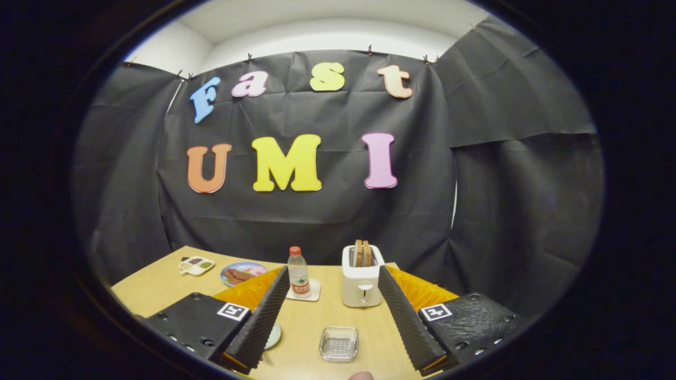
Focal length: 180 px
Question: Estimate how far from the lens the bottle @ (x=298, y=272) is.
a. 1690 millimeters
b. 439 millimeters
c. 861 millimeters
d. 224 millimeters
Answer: b

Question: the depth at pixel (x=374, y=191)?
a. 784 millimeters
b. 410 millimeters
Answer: a

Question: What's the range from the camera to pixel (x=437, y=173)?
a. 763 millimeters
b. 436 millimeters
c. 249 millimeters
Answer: a

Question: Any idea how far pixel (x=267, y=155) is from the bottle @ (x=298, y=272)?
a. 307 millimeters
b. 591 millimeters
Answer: b

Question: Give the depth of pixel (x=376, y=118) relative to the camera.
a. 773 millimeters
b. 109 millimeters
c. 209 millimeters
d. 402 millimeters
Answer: a

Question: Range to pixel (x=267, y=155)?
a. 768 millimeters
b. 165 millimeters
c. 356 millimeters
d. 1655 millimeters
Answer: a

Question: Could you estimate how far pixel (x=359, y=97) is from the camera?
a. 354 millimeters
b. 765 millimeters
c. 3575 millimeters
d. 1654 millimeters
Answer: b

